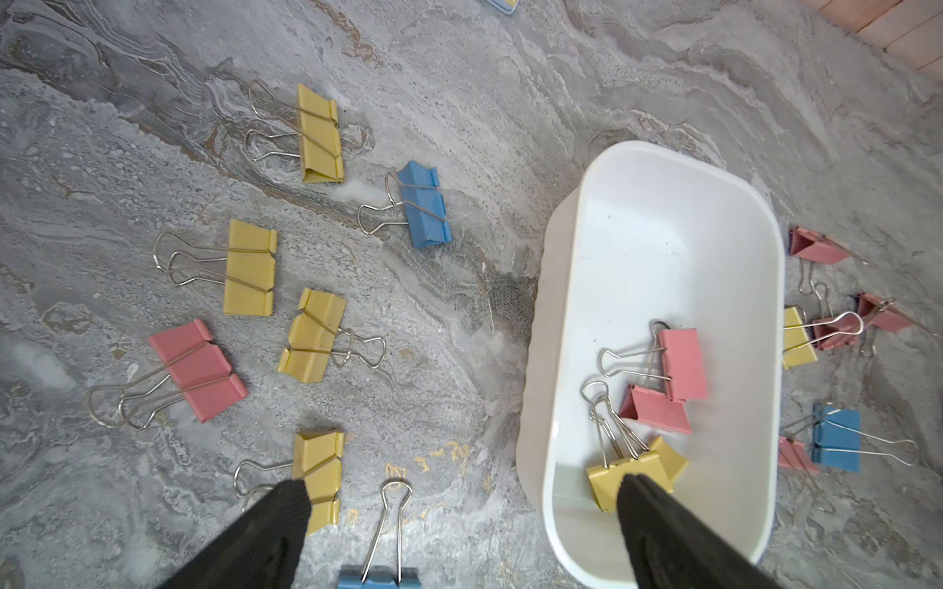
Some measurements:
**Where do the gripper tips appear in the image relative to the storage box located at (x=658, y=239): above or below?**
below

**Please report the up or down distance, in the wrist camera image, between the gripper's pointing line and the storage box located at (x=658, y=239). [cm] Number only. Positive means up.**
+0.6

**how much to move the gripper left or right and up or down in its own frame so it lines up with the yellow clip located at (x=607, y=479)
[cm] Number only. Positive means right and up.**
[+10.2, -12.2]

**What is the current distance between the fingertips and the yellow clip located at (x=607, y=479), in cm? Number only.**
18.3

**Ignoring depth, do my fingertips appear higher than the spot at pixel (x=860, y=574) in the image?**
yes

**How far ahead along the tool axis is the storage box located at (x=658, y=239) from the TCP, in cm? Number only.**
20.7

